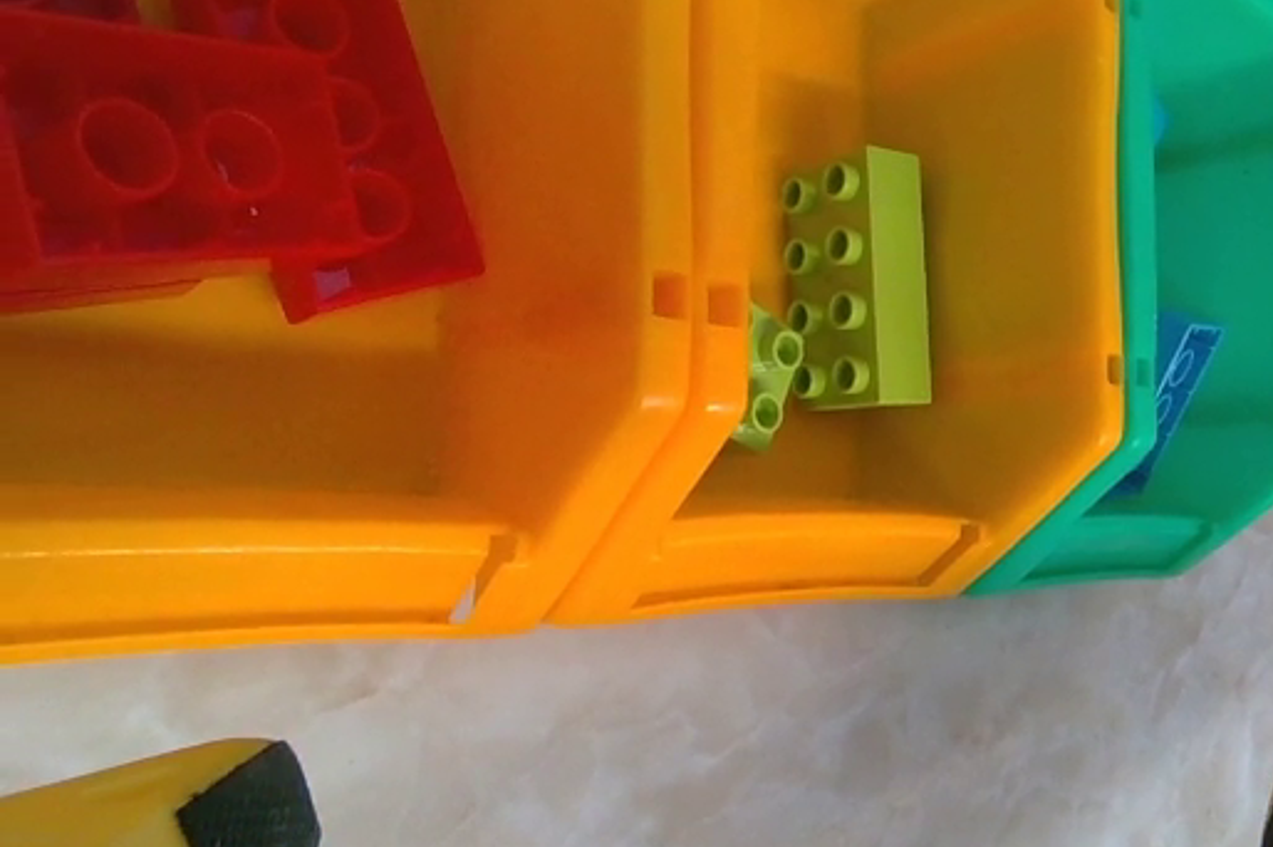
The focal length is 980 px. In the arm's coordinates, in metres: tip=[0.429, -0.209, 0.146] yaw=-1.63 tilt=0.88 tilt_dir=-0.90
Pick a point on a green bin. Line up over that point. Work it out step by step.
Green bin: pixel (1239, 209)
Spot straight below the gripper: (343, 654)
Gap right in the picture ≈ 0.253 m
Gap up in the picture ≈ 0.129 m
Picture right, in the arm's axes = (cos(yaw), sin(yaw)) = (cos(-1.63), sin(-1.63)) = (-0.059, -0.998)
Picture up, in the arm's axes = (-sin(yaw), cos(yaw)) = (0.998, -0.059)
Move = gap right × picture right + gap up × picture up = 0.253 × (-0.059, -0.998) + 0.129 × (0.998, -0.059) = (0.114, -0.260) m
Goal = tip + move = (0.429, -0.209) + (0.114, -0.260) = (0.543, -0.469) m
Length of the move = √(0.114² + (-0.260)²) = 0.284 m
Lined up before the move (within 0.02 m)? 0.284 ≥ 0.02, so no
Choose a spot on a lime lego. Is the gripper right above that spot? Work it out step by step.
Lime lego: pixel (855, 278)
Spot straight below the gripper: (343, 654)
Gap right in the picture ≈ 0.106 m
Gap up in the picture ≈ 0.086 m
Picture right, in the arm's axes = (cos(yaw), sin(yaw)) = (cos(-1.63), sin(-1.63)) = (-0.059, -0.998)
Picture up, in the arm's axes = (-sin(yaw), cos(yaw)) = (0.998, -0.059)
Move = gap right × picture right + gap up × picture up = 0.106 × (-0.059, -0.998) + 0.086 × (0.998, -0.059) = (0.080, -0.111) m
Goal = tip + move = (0.429, -0.209) + (0.080, -0.111) = (0.509, -0.320) m
Length of the move = √(0.080² + (-0.111)²) = 0.137 m
Lined up (within 0.02 m)? 0.137 ≥ 0.02, so no
